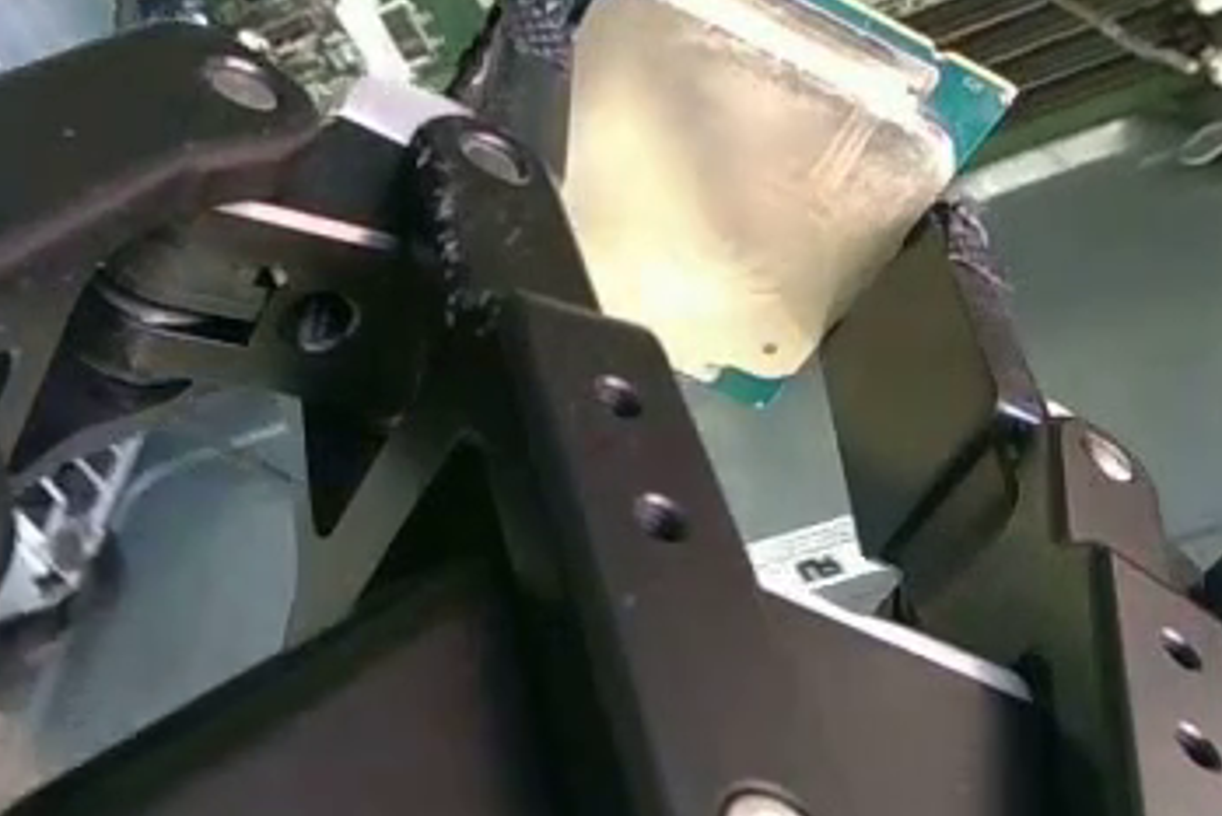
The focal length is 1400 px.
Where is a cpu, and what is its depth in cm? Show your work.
Pixel: (751, 176)
Edge pixels: (568, 78), (892, 251)
Size in pixels = sqrt((892 - 568)^2 + (251 - 78)^2) = 367 px
True size ≈ 4.0 cm
Distance from the camera = focal length * true size / size in pixels = 1400 * 4.0 / 367 = 15.3 cm
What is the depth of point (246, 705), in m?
0.065
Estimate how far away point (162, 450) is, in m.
0.406
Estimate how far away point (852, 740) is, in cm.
8.0
